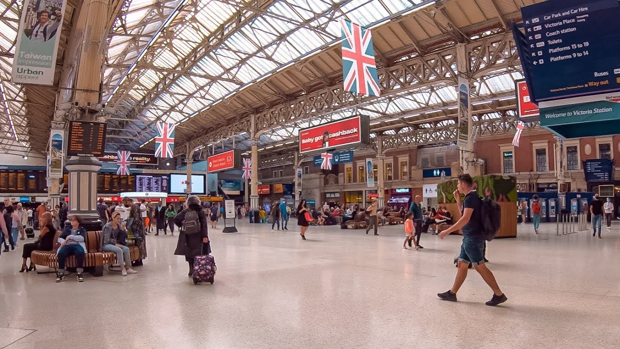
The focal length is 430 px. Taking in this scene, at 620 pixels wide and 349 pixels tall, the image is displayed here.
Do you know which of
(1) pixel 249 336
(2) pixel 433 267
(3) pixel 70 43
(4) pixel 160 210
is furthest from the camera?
(4) pixel 160 210

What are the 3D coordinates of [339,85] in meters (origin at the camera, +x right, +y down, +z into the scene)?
(1.53, -4.65, 22.50)

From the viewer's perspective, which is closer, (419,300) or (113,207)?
(419,300)

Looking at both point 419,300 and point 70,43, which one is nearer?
point 419,300

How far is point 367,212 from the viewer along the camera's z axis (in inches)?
701

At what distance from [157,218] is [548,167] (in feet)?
93.5

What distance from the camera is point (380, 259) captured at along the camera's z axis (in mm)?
9734

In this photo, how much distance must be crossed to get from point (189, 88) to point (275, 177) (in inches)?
1082

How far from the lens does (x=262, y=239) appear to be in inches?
627

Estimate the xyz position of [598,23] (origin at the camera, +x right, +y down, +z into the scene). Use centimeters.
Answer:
(445, -232, 662)

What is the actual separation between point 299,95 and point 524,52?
60.8ft

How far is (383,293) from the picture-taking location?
598cm

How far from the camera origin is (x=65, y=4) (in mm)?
8562

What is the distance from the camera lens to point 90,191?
31.5 ft

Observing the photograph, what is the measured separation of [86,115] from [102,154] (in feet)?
3.11

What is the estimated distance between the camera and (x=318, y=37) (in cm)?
1938

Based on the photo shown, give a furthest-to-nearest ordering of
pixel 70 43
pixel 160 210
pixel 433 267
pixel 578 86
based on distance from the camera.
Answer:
pixel 160 210 > pixel 70 43 > pixel 433 267 > pixel 578 86

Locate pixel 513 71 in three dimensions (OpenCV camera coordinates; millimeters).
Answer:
(9010, -4564, 19078)

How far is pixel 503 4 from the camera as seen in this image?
15.0 metres

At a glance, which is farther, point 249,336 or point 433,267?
point 433,267

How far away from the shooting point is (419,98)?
93.3 feet

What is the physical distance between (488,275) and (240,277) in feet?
13.5

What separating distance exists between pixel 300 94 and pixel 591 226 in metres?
17.3
